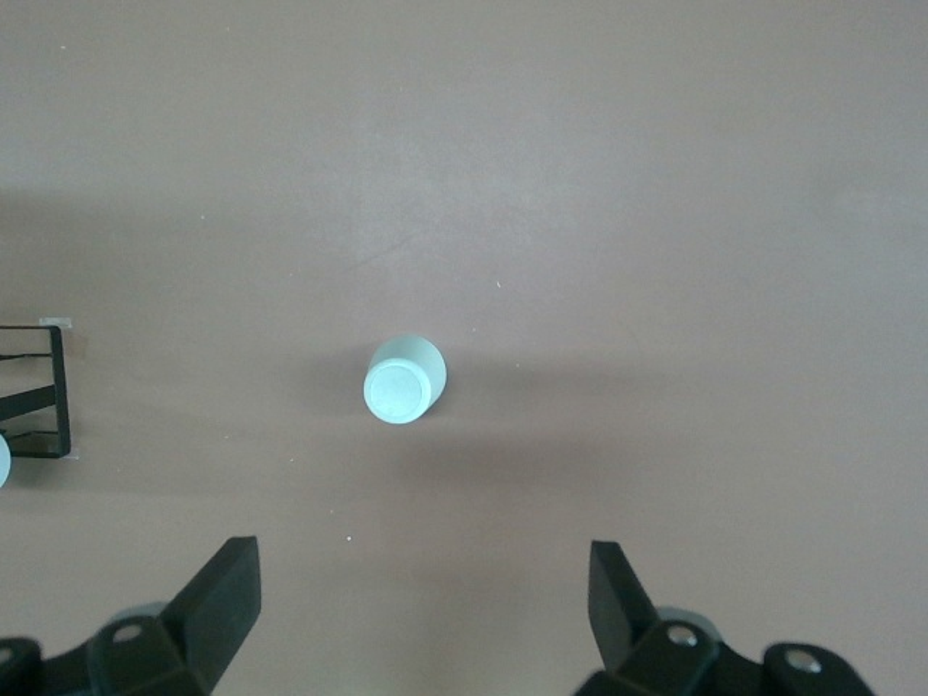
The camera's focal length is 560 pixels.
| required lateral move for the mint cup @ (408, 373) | left |
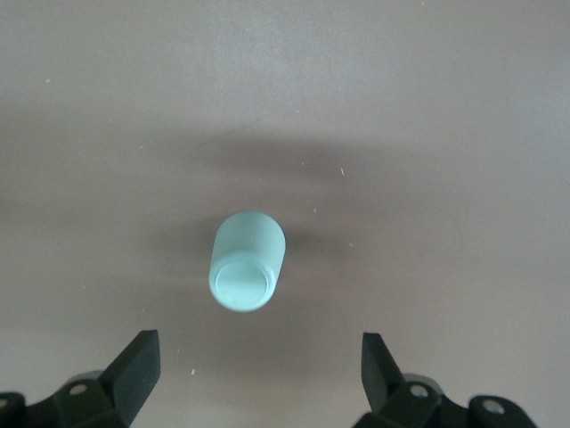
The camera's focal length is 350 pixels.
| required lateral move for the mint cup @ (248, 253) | left |
